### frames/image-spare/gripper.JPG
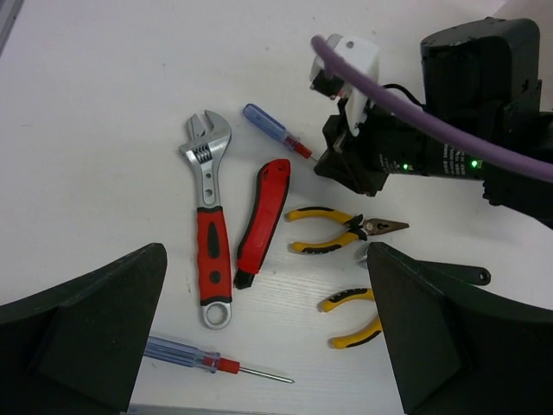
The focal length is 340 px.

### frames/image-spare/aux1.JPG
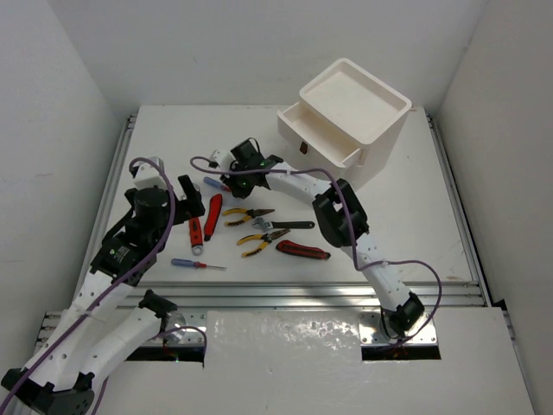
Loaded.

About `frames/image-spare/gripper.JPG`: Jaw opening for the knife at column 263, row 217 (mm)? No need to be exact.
31mm
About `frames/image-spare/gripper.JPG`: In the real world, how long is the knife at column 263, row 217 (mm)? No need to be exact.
156mm
